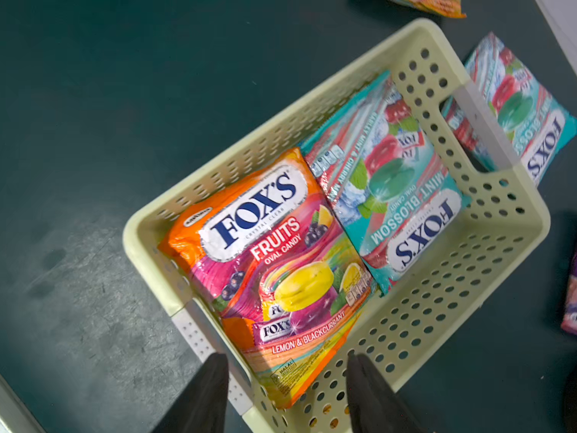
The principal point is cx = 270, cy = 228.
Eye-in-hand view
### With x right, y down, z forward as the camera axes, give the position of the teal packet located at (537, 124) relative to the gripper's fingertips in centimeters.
(28.7, -15.5, 19.3)

